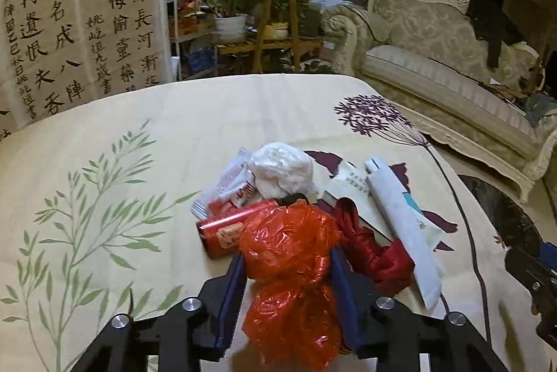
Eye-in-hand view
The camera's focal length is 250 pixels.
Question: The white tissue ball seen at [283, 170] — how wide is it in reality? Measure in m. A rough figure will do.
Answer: Looks like 0.04 m.

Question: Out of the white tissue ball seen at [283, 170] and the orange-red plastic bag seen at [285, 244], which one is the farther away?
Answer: The more distant is the white tissue ball.

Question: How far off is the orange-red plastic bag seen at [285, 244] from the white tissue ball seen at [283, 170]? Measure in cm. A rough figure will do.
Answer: My estimate is 6 cm.

